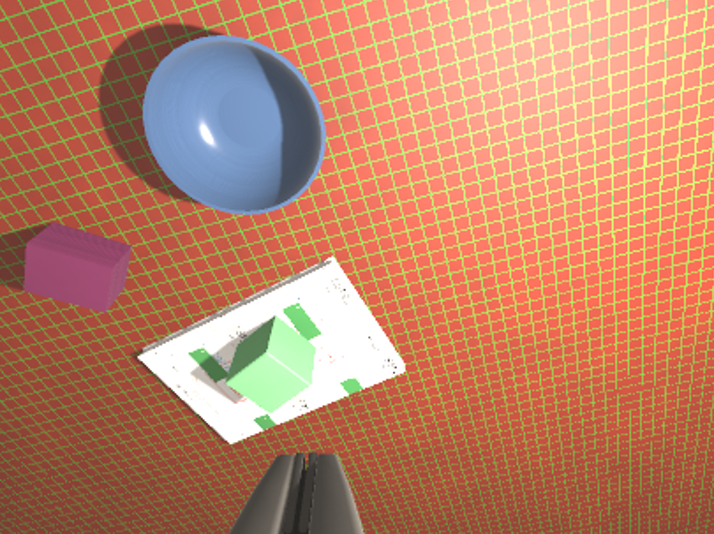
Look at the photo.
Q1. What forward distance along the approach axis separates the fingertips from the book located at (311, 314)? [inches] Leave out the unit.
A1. 12

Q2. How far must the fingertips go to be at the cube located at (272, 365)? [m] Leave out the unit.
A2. 0.31

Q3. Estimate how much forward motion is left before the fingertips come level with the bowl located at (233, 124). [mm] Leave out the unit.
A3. 298

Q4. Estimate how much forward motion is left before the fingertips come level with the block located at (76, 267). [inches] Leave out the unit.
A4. 11

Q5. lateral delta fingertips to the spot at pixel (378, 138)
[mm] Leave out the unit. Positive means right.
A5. +25

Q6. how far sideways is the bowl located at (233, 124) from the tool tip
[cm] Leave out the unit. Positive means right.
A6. -9

